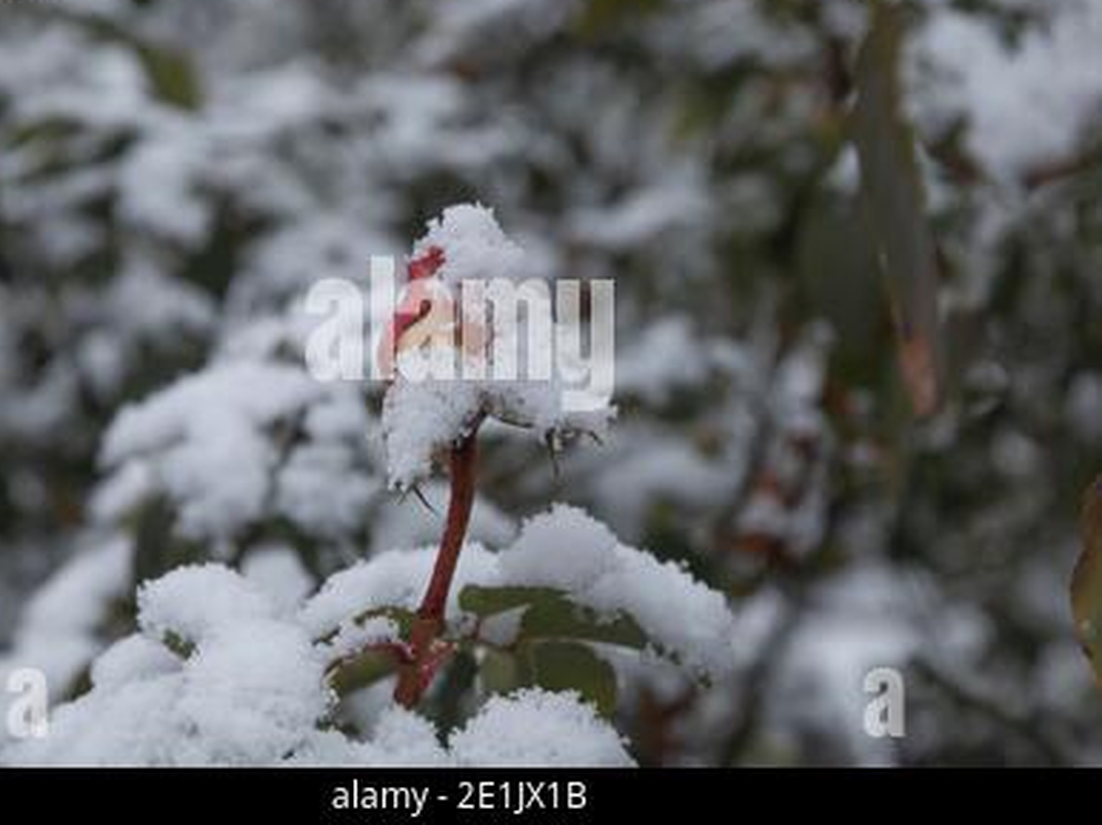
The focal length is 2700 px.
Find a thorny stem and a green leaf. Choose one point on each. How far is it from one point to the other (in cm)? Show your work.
Thorny stem: pixel (441, 578), depth ≈ 50.2 cm
Green leaf: pixel (897, 209), depth ≈ 63.4 cm
Gap across the image ≈ 13.1 cm
Depth gap = 63.4 - 50.2 = 13.2 cm
Straight-line distance = sqrt(gap across the image^2 + depth gap^2) = sqrt(13.1^2 + 13.2^2) = 18.6 cm
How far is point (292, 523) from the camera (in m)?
0.677
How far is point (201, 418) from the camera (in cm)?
69.7
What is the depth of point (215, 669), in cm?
49.6
